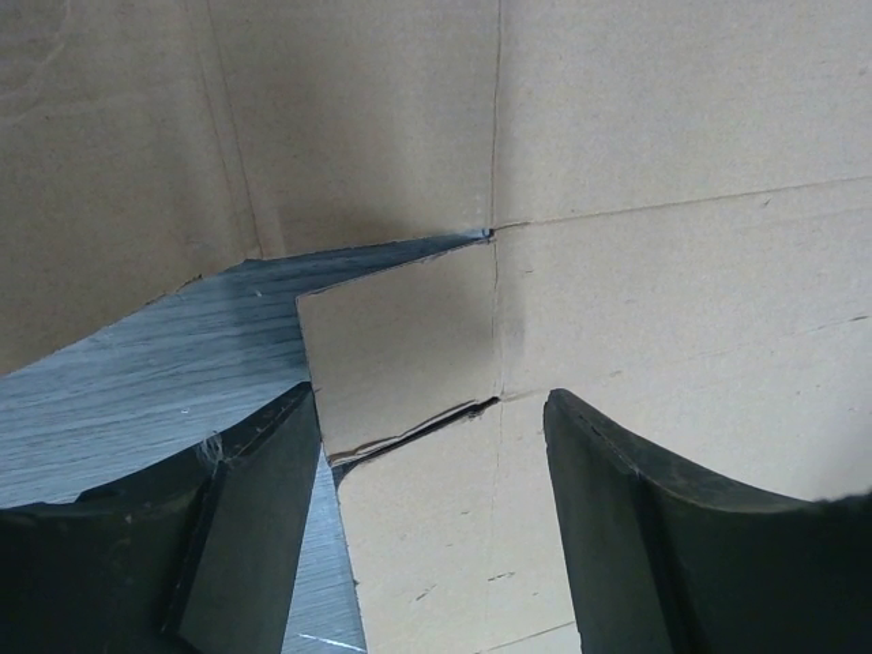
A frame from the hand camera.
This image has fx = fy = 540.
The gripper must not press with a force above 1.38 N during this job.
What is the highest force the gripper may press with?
The gripper may press with at most 1.38 N.
Which way to the paper box seen at (x=654, y=301) from the tool tip, left or right? Tell me briefly.
Looks like right.
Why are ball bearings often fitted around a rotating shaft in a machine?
They reduce friction and support the shaft so it can turn smoothly.
How far must the jaws travel forward to reach the level of the paper box seen at (x=654, y=301)? Answer in a sentence.
The paper box seen at (x=654, y=301) is 37mm ahead.
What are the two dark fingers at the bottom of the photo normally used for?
They are used to grip and hold objects.
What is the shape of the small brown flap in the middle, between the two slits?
Roughly four-sided, like a rectangle
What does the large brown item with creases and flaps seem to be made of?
Cardboard
